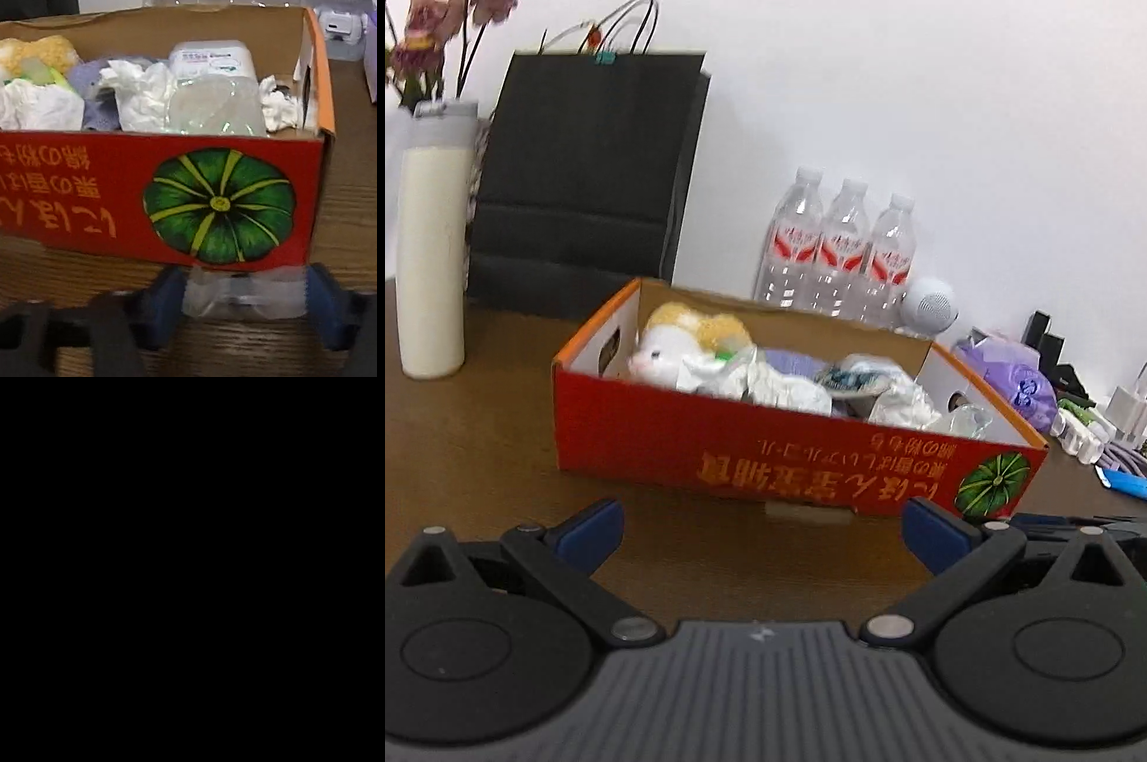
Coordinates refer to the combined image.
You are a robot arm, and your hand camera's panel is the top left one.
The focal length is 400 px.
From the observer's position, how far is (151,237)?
0.171m

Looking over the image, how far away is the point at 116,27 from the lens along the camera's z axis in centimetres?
34.3

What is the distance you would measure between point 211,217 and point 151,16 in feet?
0.798

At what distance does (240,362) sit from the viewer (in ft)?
0.459

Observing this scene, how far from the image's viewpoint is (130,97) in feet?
0.688

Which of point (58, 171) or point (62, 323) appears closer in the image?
point (62, 323)

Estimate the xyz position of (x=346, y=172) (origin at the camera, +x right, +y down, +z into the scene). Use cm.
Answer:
(9.4, -0.9, 22.9)

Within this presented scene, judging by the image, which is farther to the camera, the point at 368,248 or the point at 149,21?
the point at 149,21

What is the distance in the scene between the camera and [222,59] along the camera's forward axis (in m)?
0.275

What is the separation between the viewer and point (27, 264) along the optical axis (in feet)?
0.620

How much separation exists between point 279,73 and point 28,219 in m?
0.244

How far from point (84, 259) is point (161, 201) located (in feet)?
0.195

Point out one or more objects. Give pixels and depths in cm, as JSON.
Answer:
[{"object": "red box", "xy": [72, 190], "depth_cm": 16.3}]

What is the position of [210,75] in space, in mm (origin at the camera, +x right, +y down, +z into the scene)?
(13, -73, 254)

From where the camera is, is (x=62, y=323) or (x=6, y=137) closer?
(x=62, y=323)

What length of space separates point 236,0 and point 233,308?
1.203ft

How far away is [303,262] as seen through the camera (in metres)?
0.162

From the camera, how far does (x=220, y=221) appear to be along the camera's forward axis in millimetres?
155
